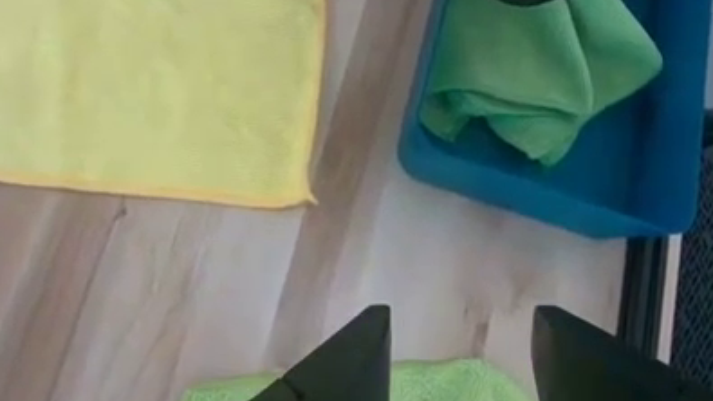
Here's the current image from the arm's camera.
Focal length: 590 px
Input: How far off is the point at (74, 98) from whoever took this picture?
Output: roughly 0.345 m
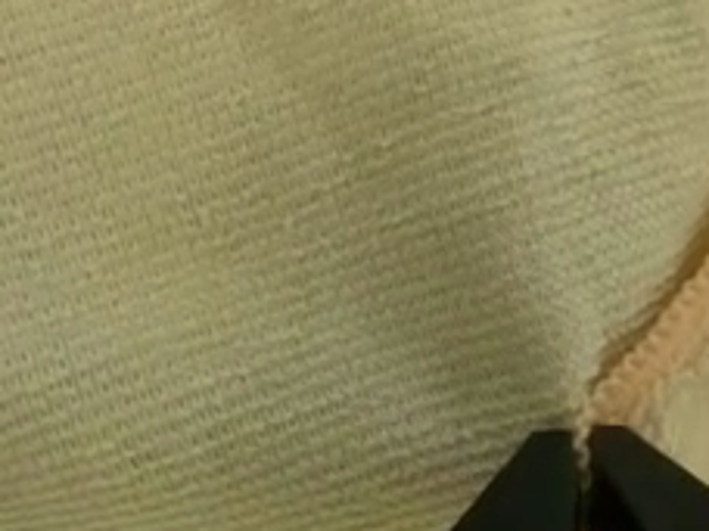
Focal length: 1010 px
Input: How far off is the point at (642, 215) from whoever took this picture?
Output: roughly 0.126 m
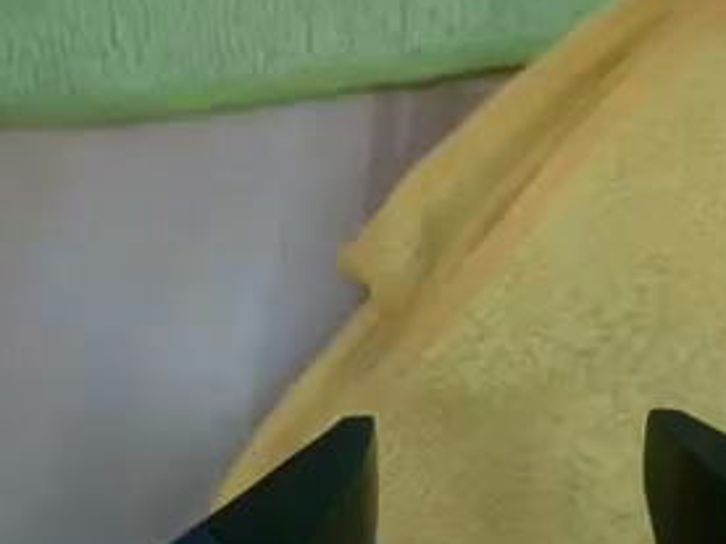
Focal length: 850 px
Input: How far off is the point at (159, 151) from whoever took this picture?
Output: roughly 0.172 m
